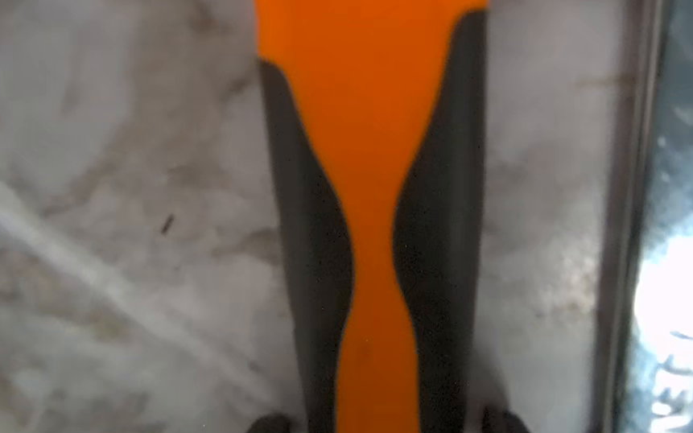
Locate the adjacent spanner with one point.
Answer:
(689,136)

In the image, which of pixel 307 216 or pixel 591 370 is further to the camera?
pixel 591 370

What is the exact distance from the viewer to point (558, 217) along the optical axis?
0.08 metres

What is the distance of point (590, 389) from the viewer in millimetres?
91

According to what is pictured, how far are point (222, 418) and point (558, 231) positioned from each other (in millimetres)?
63

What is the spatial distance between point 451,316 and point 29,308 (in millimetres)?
67

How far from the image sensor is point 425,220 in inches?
2.58

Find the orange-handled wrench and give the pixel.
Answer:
(371, 101)

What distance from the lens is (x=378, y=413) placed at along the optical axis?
0.08 m

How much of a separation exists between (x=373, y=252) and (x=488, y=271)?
0.02 metres

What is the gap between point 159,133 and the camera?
78mm

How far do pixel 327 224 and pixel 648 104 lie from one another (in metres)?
0.04

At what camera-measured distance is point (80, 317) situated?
9.4 centimetres

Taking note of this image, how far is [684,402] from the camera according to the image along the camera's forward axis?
0.277 feet

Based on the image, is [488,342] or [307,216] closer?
[307,216]

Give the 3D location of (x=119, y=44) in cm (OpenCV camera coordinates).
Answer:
(-3.0, -2.2, 7.3)

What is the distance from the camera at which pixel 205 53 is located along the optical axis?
7.2cm

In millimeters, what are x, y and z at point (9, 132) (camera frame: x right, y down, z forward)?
(-47, -12, 81)
